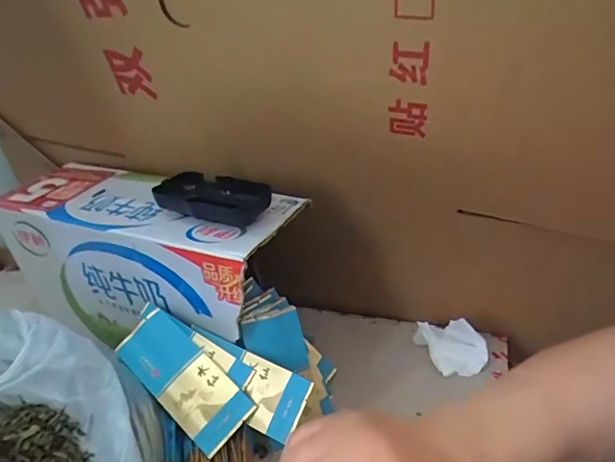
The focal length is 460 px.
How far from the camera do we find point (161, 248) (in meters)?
0.401

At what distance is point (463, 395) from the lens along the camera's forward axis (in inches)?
18.58

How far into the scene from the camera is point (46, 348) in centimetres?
33.8

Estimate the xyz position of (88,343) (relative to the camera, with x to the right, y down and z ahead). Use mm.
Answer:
(-168, 86, 355)

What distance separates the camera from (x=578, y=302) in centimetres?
62.4

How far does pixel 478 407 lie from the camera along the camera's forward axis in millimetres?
283

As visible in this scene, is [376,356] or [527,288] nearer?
[376,356]

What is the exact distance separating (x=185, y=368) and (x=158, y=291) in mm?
82

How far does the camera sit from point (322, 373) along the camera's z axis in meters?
0.491

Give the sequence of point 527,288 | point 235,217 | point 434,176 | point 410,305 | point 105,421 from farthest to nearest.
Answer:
1. point 410,305
2. point 527,288
3. point 434,176
4. point 235,217
5. point 105,421

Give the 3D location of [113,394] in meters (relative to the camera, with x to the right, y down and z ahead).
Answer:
(-0.143, 0.121, 0.343)

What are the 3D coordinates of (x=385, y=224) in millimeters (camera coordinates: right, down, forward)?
(104, -9, 621)

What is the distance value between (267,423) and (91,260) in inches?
9.62

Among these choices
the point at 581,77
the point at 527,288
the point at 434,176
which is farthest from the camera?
the point at 527,288

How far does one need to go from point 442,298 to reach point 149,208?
0.444 metres

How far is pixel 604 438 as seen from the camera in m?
0.286

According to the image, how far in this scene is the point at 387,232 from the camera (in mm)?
633

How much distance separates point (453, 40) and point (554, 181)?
0.158 m

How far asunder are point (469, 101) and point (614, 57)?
6.24 inches

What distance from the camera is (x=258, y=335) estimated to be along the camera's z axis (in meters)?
0.426

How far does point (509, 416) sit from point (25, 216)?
0.483m

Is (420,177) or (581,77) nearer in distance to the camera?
(581,77)

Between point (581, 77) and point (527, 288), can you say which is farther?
point (527, 288)
